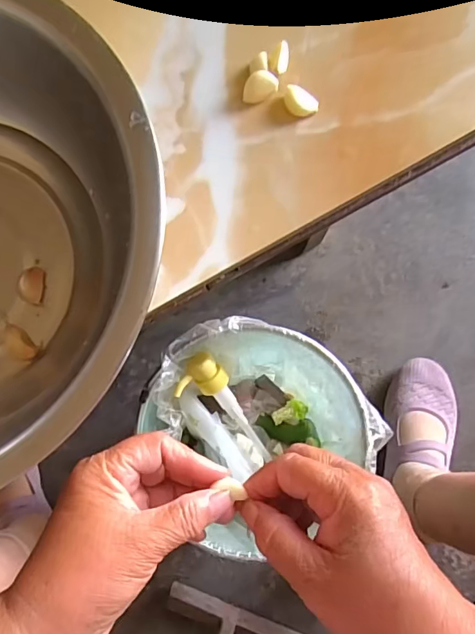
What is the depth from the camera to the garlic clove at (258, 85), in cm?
31.6
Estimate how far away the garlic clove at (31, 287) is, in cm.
30.8
